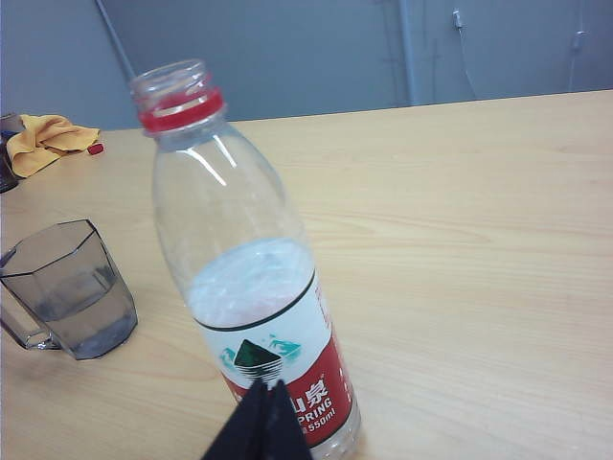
Q1. Need depth of the spot at (113,365) from the camera.
A1. ~0.37 metres.

Q2. Compared with the spot at (470,58), is the spot at (218,136) farther from the camera?
A2. No.

Q3. The spot at (96,65): less than 1 metre from camera?
A3. No.

Q4. Checking: how far is the spot at (348,264) from my camera right now?
A4. ~0.41 metres.

Q5. Determine the distance from the spot at (218,136) to the spot at (470,58).
A5. ~1.80 metres.

Q6. From the camera, how far is the spot at (25,56)?
A6. ~1.82 metres.

Q7. what is distance of the spot at (211,59) to the camera
A7. ~2.14 metres.

